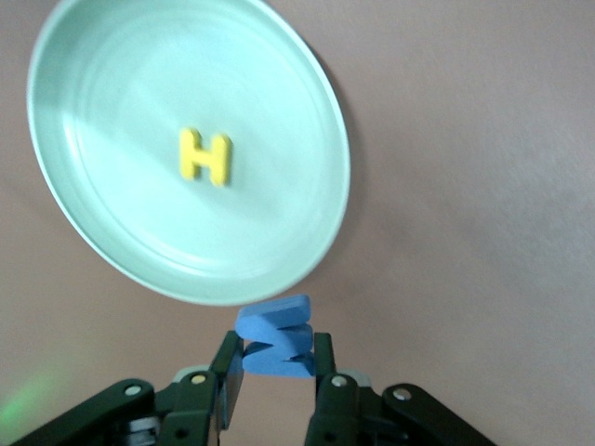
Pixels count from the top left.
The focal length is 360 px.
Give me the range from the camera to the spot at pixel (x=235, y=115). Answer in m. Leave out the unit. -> 0.216
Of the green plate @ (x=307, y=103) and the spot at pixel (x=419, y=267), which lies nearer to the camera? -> green plate @ (x=307, y=103)
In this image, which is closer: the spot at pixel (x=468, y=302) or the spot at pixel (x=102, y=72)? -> spot at pixel (x=102, y=72)
